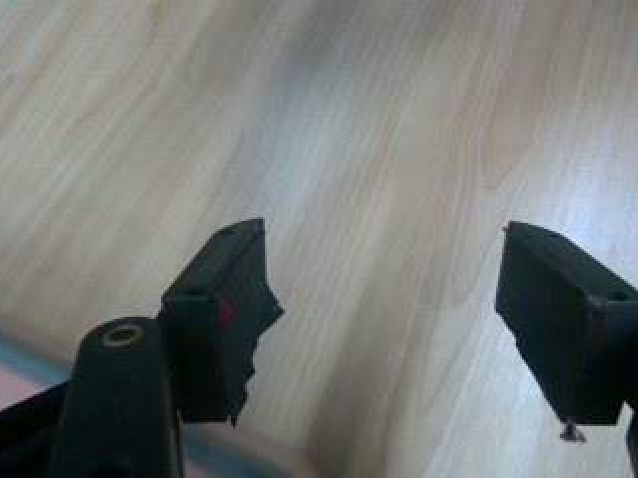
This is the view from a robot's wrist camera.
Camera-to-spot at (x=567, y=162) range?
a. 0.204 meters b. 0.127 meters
a.

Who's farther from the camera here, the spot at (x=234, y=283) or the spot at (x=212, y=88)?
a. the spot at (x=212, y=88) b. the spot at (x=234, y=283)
a.

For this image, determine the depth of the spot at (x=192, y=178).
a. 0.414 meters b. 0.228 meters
b.

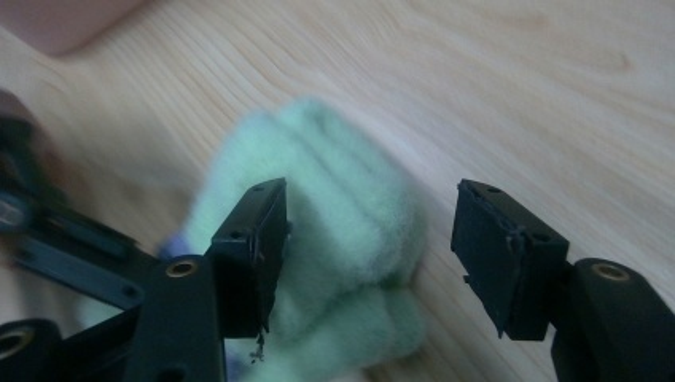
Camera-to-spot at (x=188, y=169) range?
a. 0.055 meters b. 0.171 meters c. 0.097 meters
b.

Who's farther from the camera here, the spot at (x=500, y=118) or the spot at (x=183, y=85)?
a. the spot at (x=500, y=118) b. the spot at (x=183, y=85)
b.

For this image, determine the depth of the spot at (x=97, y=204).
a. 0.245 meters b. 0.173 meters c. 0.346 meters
b.

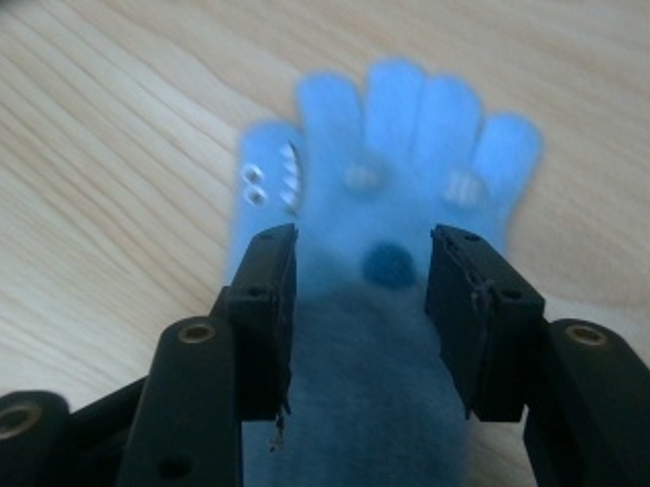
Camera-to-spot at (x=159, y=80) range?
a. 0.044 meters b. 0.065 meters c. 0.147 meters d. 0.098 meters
c.

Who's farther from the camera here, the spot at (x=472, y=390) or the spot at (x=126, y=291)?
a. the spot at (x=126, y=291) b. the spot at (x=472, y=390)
a.

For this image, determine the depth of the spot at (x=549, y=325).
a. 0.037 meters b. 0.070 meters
b.

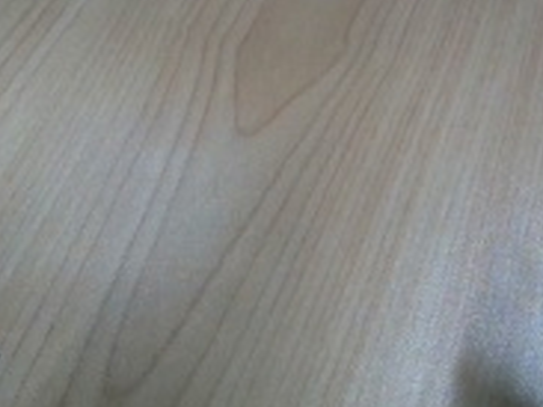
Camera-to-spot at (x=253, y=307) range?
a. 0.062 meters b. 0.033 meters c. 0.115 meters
c.

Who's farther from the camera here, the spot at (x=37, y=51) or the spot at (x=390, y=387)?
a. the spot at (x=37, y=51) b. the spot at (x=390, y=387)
a.

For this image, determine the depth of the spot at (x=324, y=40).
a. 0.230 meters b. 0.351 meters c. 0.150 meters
c.

